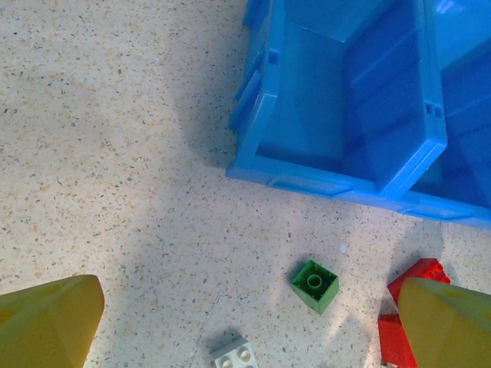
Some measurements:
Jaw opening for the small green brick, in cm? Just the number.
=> 4
